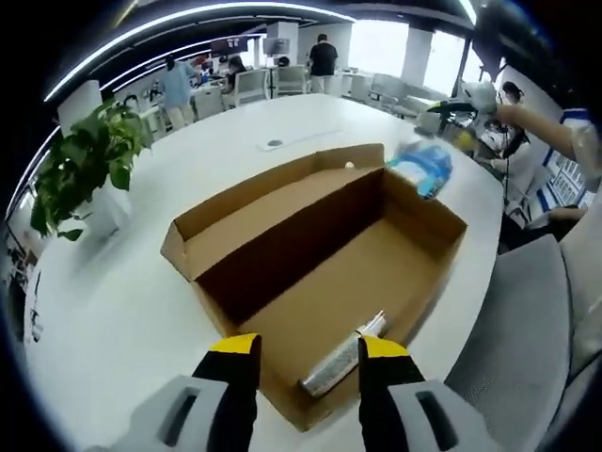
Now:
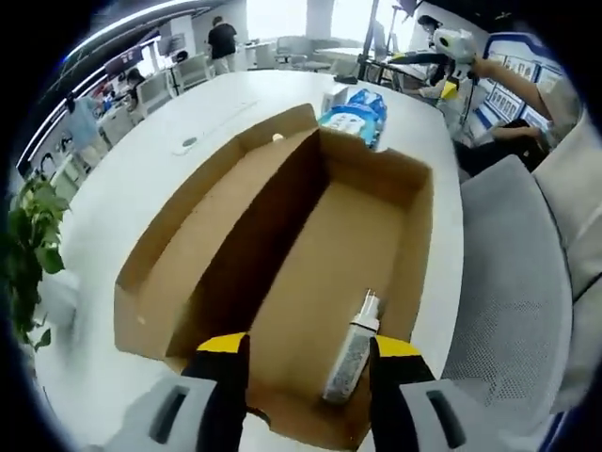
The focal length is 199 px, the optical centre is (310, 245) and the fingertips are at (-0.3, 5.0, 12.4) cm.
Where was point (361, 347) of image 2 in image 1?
[354, 352]
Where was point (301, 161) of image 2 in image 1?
[359, 190]
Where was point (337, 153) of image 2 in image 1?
[392, 194]
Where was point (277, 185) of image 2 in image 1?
[332, 204]
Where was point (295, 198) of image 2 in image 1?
[346, 219]
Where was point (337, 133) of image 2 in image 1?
[397, 176]
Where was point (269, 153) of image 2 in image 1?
[338, 175]
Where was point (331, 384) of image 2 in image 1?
[314, 375]
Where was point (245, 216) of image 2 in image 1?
[297, 216]
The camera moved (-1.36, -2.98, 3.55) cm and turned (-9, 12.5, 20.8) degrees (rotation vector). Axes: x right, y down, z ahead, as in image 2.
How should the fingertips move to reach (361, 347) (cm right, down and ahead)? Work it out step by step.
Match in image 1: (354, 352)
Lens distortion: large, but it has little effect on this depth
With the camera's turn undone = (354, 352) rotated by (9, -12.5, -20.8) degrees = (336, 299)
Disparity in y = 299 - 347 = -48 px
Pixels from centre = 299 - 245 = 54 px
Depth = (focal length · move down - pixels from centre · move ahead) / disparity = (199 · (-2.98) - 54 · 3.55) / (-48) = (-593.02 - 191.7) / (-48) = -784.72 / (-48) = 16.3 cm
Right of the camera ≈ 4.8 cm
Down from the camera ≈ 9.4 cm
From the fingertips = (right, down, depth) - fingertips = (4.8, 9.4, 16.3) - (-0.3, 5.0, 12.4) = (5.1, 4.4, 3.9) cm
Would closing now pinch that exact spot? no
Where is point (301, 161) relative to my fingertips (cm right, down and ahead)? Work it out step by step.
Match in image 1: (359, 190)
Lens distortion: too large to triangulate
Depth ≈ 21.4 cm
Right of the camera ≈ -1.0 cm
Down from the camera ≈ -9.7 cm
From the fingertips = (right, down, depth) - fingertips = (-1.0, -9.7, 21.4) - (-0.3, 5.0, 12.4) = (-0.7, -14.7, 9.0) cm
Would closing now pinch that exact spot? no
